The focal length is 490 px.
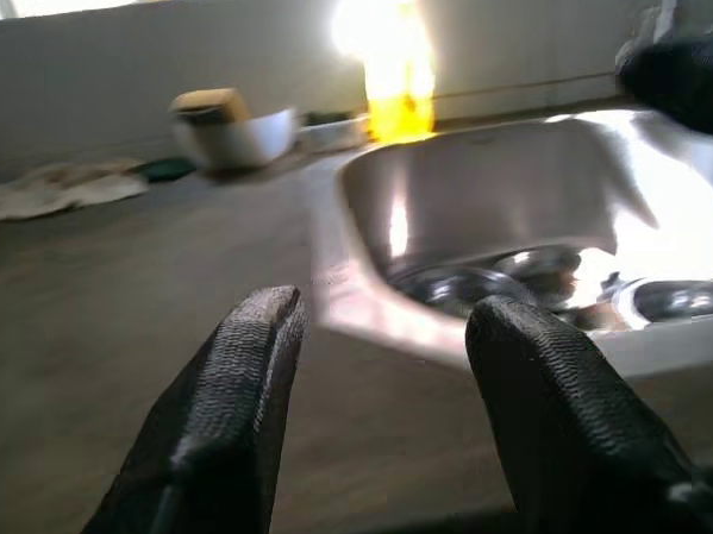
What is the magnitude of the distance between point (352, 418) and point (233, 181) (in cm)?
40.4

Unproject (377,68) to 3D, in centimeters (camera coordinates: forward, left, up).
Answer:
(58.5, -2.7, 24.2)

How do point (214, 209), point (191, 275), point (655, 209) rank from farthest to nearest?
point (655, 209) > point (214, 209) > point (191, 275)

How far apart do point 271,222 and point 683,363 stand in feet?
0.944

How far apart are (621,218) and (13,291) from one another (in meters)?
0.668

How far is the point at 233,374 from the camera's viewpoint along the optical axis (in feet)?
0.214

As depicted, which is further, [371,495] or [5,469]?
[5,469]

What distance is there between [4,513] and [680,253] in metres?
0.668

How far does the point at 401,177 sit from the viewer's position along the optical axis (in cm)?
60.9

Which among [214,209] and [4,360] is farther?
[214,209]

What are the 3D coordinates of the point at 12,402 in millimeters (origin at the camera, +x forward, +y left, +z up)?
(209, 150, -59)

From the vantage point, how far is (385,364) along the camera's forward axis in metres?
0.197

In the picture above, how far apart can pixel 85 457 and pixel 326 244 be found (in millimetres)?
188

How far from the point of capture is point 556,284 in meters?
0.617

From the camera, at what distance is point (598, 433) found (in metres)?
0.059

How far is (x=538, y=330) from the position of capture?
0.260 ft

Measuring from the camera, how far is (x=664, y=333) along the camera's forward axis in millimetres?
187

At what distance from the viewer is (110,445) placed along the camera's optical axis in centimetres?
17.6

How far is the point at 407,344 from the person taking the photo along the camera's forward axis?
207mm

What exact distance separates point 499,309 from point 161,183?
53.8 cm

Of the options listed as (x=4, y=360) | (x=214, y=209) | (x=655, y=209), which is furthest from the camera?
(x=655, y=209)

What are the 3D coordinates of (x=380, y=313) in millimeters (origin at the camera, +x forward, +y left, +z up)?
(231, -12, -22)

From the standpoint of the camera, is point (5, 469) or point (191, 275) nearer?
point (5, 469)
